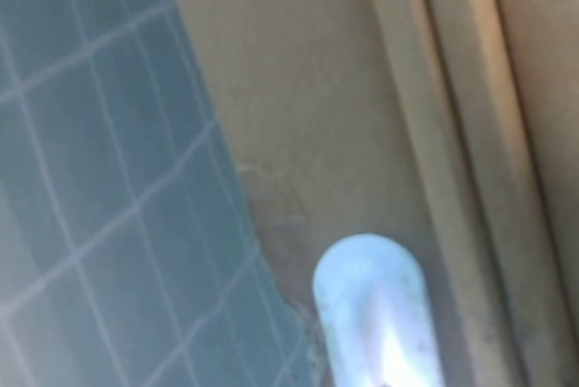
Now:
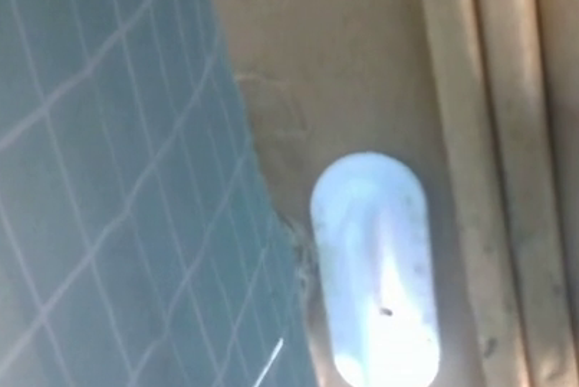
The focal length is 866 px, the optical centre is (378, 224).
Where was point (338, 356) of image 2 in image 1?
out of view
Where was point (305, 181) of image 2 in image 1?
[306, 264]
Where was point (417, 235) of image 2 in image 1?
[417, 313]
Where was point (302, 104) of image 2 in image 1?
[299, 190]
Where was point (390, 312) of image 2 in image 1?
out of view
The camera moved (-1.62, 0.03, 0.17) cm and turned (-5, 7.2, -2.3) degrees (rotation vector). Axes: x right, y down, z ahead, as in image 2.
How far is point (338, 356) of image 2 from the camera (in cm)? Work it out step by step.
In image 1: out of view, so can't triangulate
Depth ≈ 13.6 cm
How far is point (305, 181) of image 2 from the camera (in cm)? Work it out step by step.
In image 1: (306, 264)
Lens distortion: small
With the camera's turn undone = (306, 264) rotated by (5, -7.2, 2.3) degrees = (195, 183)
Shift in x = 195 - 305 = -110 px
Pixels from centre = 195 - 378 = -183 px
Depth = (focal length * move right - pixels from centre * move ahead) / shift = (866 * (-1.62) - (-183) * 0.17) / (-110) = (-1402.92 - (-31.11)) / (-110) = -1371.81 / (-110) = 12.5 cm
